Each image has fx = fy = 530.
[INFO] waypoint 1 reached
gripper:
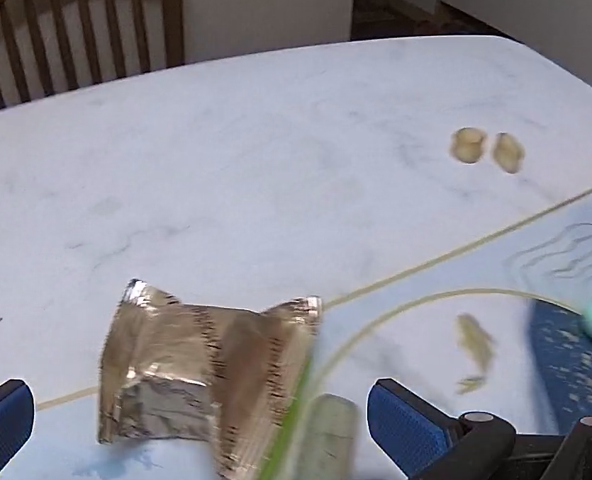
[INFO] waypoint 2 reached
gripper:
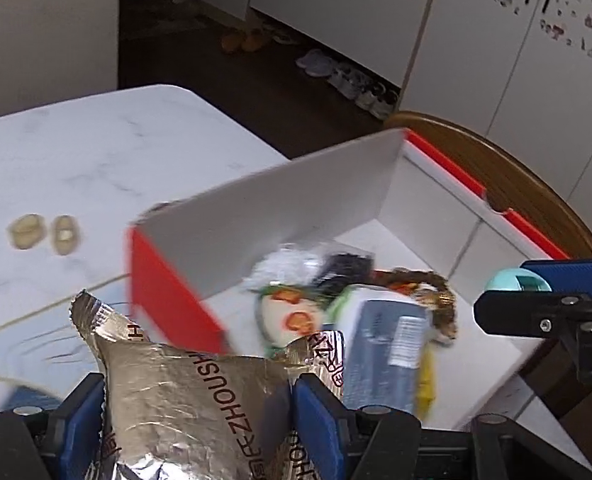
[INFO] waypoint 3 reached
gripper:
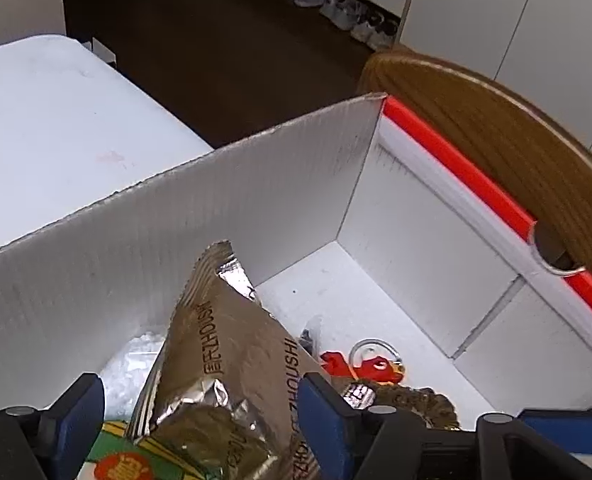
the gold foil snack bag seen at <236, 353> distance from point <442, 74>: 14.4in
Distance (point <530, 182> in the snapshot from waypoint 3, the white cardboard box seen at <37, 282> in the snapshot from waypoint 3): 16.2in
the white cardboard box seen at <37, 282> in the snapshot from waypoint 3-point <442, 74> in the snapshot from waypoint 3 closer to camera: the white cardboard box seen at <37, 282> in the snapshot from waypoint 3
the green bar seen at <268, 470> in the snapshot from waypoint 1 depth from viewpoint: 8.0in
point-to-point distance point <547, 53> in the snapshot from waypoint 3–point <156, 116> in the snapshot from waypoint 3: 60.8in
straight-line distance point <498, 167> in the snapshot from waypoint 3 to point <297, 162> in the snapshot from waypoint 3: 11.6in
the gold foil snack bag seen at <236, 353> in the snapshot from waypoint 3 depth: 6.9in
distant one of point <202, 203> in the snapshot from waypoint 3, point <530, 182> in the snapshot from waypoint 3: point <530, 182> in the snapshot from waypoint 3
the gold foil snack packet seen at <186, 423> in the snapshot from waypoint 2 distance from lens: 4.7in
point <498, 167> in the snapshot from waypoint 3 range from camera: 18.1in
